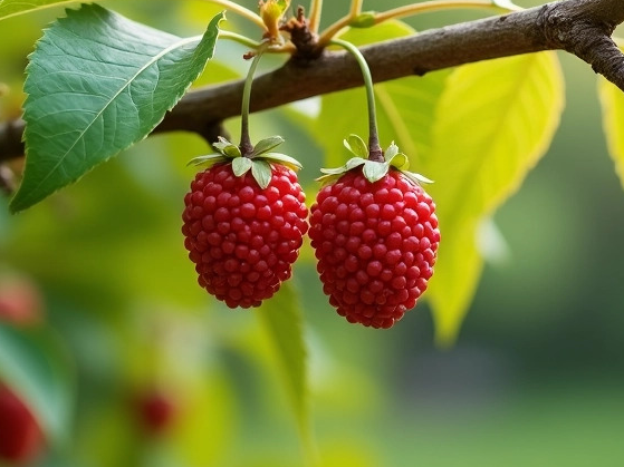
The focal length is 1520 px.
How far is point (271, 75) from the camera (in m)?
0.22
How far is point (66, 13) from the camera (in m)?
0.21
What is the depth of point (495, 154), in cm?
24.8
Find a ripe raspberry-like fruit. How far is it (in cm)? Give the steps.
Position in the image: (373, 240)
Edge pixels: (373, 326), (375, 162)
Size in pixels = √((375 − 373)² + (326 − 162)²) = 164 px
Actual size ≈ 2.3 cm
Distance from the camera = focal length × actual size / size in pixels = 1520 × 2.3 / 164 = 21.3 cm
